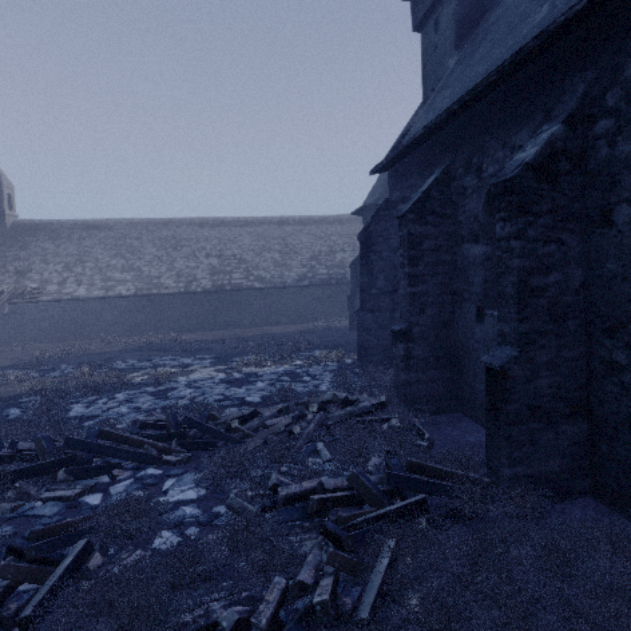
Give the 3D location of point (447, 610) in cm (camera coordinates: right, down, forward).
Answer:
(135, 294, 442)

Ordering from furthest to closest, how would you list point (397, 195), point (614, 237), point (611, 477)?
point (397, 195), point (611, 477), point (614, 237)

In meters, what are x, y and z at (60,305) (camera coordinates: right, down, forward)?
(-17.11, -0.86, 31.12)

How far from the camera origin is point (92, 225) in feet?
120

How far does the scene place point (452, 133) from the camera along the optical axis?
32.2 feet

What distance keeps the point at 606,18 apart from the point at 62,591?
387 inches

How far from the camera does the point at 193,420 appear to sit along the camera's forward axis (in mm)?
10187

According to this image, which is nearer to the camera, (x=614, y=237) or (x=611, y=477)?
(x=614, y=237)

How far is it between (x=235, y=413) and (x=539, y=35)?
9515 mm

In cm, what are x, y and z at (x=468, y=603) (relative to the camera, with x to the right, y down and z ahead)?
(157, 289, 442)

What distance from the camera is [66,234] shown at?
35364mm

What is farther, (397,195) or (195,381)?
(195,381)

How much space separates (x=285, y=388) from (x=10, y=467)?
636cm

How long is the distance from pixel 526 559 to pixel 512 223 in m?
4.37

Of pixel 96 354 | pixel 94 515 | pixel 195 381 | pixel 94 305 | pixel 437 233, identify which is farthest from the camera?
pixel 94 305

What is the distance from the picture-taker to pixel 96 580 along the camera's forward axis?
528cm

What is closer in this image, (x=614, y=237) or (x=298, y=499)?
(x=614, y=237)

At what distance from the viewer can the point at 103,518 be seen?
6830 millimetres

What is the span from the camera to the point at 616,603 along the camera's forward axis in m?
4.14

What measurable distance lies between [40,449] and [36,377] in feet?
38.7

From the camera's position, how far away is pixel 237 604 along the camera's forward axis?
504 cm

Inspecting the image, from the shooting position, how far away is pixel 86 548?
5.98 meters

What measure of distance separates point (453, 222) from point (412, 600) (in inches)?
318
